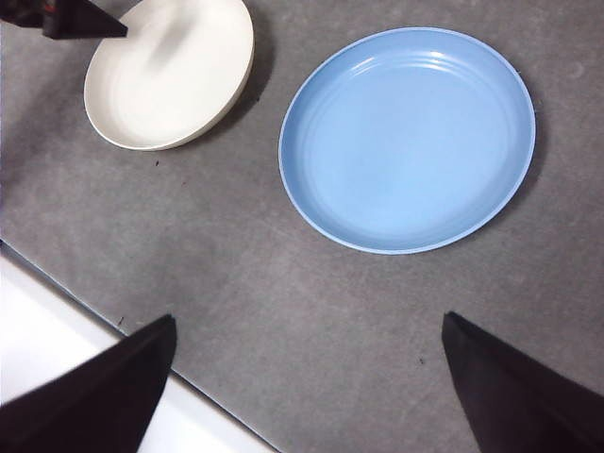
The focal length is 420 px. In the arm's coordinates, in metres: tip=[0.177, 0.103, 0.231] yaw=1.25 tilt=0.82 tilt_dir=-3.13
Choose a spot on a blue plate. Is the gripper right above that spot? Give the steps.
Blue plate: pixel (408, 137)
Where the gripper would land: (406, 372)
Error right in the picture ≈ 0.019 m
Error up in the picture ≈ 0.187 m
Picture right, in the arm's axes = (cos(yaw), sin(yaw)) = (cos(1.25), sin(1.25)) = (0.315, 0.949)
Picture up, in the arm's axes = (-sin(yaw), cos(yaw)) = (-0.949, 0.315)
Move = error right × picture right + error up × picture up = 0.019 × (0.315, 0.949) + 0.187 × (-0.949, 0.315) = (-0.171, 0.077) m
Target = tip + move = (0.177, 0.103) + (-0.171, 0.077) = (0.006, 0.180) m
Distance to move = √((-0.171)² + 0.077²) = 0.188 m
Lined up (within 0.02 m)? 0.188 ≥ 0.02, so no
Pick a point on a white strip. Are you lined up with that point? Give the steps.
White strip: pixel (38, 335)
Where the gripper would land: (406, 372)
Error right in the picture ≈ -0.341 m
Error up in the picture ≈ 0.037 m
Picture right, in the arm's axes = (cos(yaw), sin(yaw)) = (cos(1.25), sin(1.25)) = (0.315, 0.949)
Picture up, in the arm's axes = (-sin(yaw), cos(yaw)) = (-0.949, 0.315)
Move = error right × picture right + error up × picture up = -0.341 × (0.315, 0.949) + 0.037 × (-0.949, 0.315) = (-0.143, -0.312) m
Target = tip + move = (0.177, 0.103) + (-0.143, -0.312) = (0.034, -0.209) m
Distance to move = √((-0.143)² + (-0.312)²) = 0.343 m
Lined up (within 0.02 m)? 0.343 ≥ 0.02, so no
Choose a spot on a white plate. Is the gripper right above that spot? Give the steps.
White plate: pixel (170, 72)
Where the gripper would land: (406, 372)
Error right in the picture ≈ -0.221 m
Error up in the picture ≈ 0.307 m
Picture right, in the arm's axes = (cos(yaw), sin(yaw)) = (cos(1.25), sin(1.25)) = (0.315, 0.949)
Picture up, in the arm's axes = (-sin(yaw), cos(yaw)) = (-0.949, 0.315)
Move = error right × picture right + error up × picture up = -0.221 × (0.315, 0.949) + 0.307 × (-0.949, 0.315) = (-0.361, -0.113) m
Target = tip + move = (0.177, 0.103) + (-0.361, -0.113) = (-0.184, -0.010) m
Distance to move = √((-0.361)² + (-0.113)²) = 0.378 m
Lined up (within 0.02 m)? 0.378 ≥ 0.02, so no
